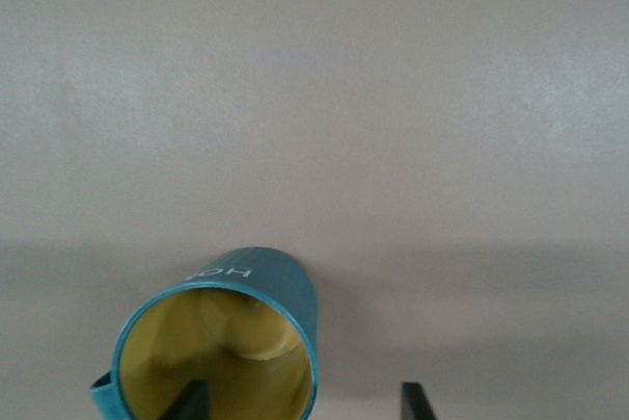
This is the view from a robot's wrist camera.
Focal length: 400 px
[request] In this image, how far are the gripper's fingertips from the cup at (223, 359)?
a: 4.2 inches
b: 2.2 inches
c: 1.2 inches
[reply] a
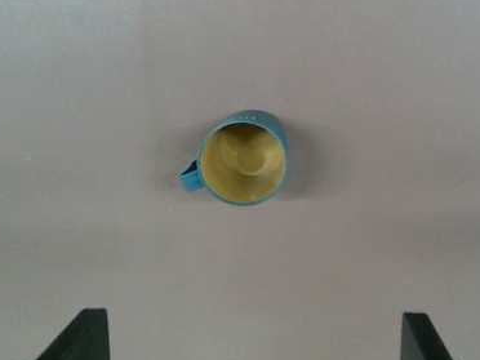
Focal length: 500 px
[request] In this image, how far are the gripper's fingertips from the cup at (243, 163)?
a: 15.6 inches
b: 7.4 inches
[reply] a
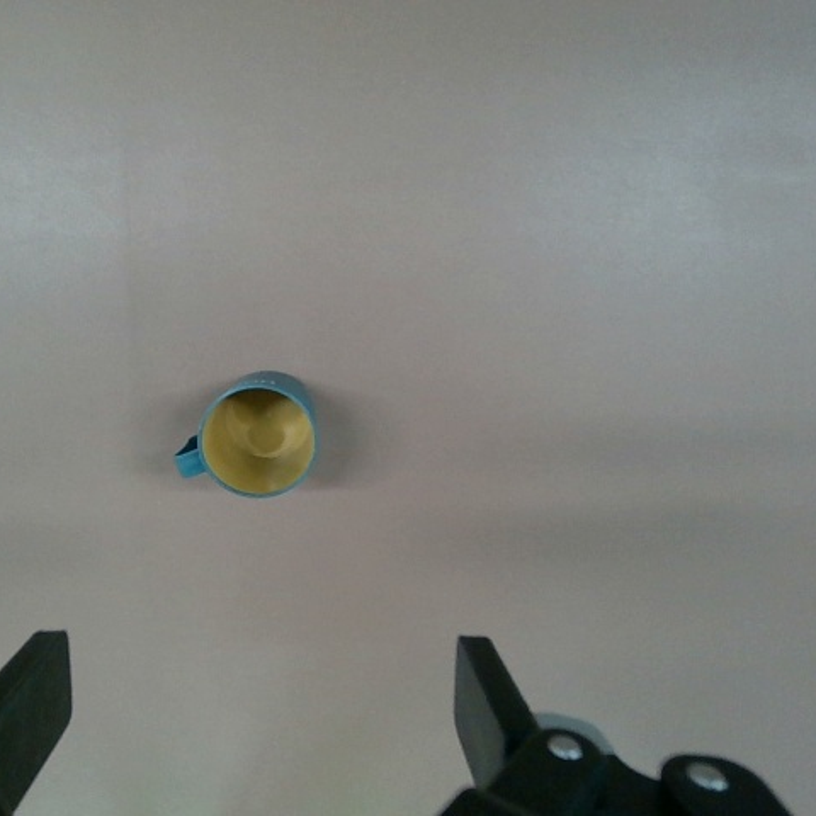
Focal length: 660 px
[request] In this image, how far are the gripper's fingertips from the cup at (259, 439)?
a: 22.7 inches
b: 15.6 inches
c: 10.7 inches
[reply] b
